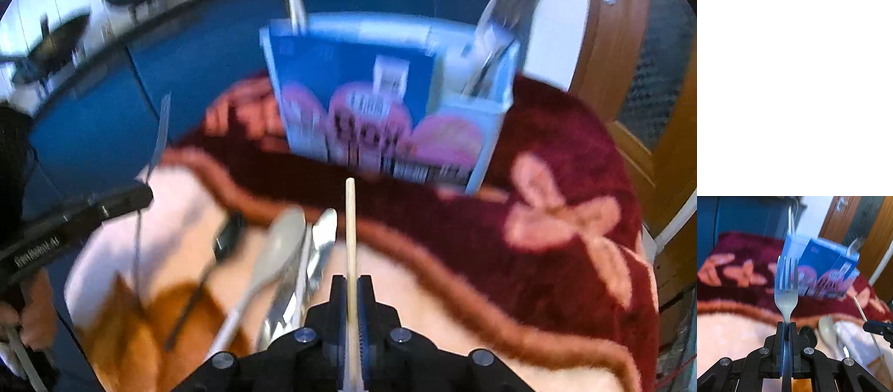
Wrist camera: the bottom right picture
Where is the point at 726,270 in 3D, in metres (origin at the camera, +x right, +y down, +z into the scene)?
(-0.152, -0.054, 0.254)

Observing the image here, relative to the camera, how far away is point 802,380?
0.462 feet

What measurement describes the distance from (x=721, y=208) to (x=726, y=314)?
19.88 inches

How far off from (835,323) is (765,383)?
167mm

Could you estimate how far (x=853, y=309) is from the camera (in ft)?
0.973

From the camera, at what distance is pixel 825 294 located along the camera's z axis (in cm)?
28.7

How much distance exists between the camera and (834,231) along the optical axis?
1.332 metres

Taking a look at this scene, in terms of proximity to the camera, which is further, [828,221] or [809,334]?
[828,221]

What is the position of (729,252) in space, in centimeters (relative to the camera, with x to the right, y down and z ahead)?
(-17.6, -11.2, 30.2)

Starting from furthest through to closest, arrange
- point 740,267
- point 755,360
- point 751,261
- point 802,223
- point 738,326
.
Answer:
point 802,223 > point 751,261 > point 740,267 > point 738,326 > point 755,360

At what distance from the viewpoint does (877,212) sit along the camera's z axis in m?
1.021

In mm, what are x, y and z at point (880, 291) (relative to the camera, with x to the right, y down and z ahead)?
(963, -28, 1199)

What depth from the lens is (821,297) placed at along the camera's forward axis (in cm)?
28.8

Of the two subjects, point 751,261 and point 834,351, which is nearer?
point 834,351

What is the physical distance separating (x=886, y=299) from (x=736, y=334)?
135.0 centimetres

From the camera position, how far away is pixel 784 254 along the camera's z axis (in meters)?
0.238

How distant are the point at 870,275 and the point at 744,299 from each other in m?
1.670

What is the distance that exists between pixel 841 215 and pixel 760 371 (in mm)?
1580

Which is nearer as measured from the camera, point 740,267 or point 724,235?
point 740,267

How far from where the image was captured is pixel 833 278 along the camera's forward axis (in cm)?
25.2

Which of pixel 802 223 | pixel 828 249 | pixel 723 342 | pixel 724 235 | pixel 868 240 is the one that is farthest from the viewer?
pixel 802 223

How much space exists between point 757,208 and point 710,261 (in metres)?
0.572

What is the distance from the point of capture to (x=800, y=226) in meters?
1.461
